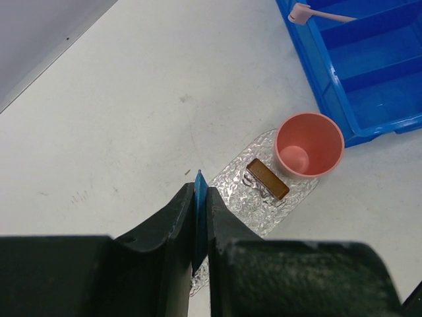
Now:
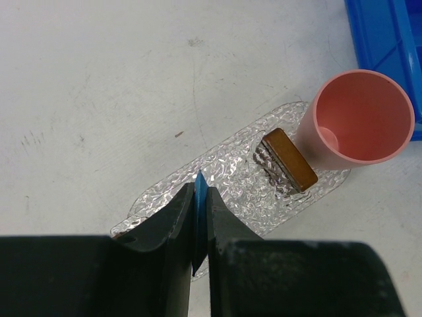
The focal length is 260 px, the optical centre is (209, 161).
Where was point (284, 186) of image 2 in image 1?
[268, 198]
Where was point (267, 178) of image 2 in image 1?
[257, 194]
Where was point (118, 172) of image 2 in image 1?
[148, 210]
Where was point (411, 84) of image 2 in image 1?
[343, 109]
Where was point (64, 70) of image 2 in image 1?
[92, 139]
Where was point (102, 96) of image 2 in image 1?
[124, 154]
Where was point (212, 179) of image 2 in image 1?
hidden
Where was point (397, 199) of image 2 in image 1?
[361, 189]
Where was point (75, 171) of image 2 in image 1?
[115, 215]
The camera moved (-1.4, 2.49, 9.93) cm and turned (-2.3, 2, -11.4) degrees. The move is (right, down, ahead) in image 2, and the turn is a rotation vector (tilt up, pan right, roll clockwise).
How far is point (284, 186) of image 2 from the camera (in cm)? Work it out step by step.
Match in image 1: (268, 198)
Lens distortion: small
With the camera's turn undone = (268, 198) rotated by (2.3, -2, 11.4) degrees = (251, 197)
Shift in x = 251 - 284 = -33 px
Pixels from centre = 251 - 209 = 42 px
Depth = (focal length * move right - pixels from centre * move ahead) / shift = (260 * (-1.4) - 42 * 9.93) / (-33) = (-364 - 417.06) / (-33) = -781.06 / (-33) = 23.7 cm
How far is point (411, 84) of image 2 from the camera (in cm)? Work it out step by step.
Match in image 1: (343, 109)
Lens distortion: small
With the camera's turn undone = (343, 109) rotated by (2.3, -2, 11.4) degrees = (341, 126)
Shift in x = 341 - 411 = -70 px
Pixels from centre = 341 - 209 = 132 px
Depth = (focal length * move right - pixels from centre * move ahead) / shift = (260 * (-1.4) - 132 * 9.93) / (-70) = (-364 - 1310.76) / (-70) = -1674.76 / (-70) = 23.9 cm
